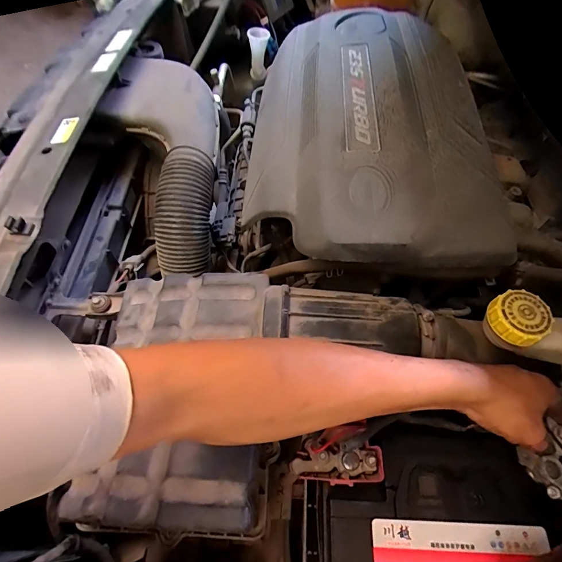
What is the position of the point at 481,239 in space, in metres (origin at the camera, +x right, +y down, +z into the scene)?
(0.224, -0.046, 0.392)

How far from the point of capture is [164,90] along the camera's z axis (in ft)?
1.89

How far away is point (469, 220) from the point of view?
40.3cm

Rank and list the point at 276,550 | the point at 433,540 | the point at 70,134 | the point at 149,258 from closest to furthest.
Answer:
the point at 433,540
the point at 276,550
the point at 70,134
the point at 149,258

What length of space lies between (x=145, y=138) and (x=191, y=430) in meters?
0.55

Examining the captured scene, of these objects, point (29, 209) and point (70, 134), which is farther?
point (70, 134)

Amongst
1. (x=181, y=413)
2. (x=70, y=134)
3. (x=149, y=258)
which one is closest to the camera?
(x=181, y=413)

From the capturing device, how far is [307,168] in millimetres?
462

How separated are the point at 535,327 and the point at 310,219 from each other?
0.807ft

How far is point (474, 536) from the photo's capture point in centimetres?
29.5

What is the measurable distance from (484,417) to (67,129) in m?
0.61

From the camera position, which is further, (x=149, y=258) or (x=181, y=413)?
(x=149, y=258)

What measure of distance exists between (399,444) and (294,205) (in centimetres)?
28.9

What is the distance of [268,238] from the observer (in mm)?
633

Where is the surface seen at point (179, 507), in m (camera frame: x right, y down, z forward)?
(-0.087, 0.193, 0.294)

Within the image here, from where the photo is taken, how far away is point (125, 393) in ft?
0.57

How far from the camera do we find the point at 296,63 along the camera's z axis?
622 millimetres

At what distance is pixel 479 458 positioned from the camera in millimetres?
328

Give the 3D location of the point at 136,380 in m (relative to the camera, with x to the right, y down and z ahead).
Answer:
(-0.076, 0.052, 0.185)

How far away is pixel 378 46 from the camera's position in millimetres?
589

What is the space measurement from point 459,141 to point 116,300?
504 millimetres

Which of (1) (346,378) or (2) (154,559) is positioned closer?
(1) (346,378)

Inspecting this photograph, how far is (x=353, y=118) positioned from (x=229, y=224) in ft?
0.89
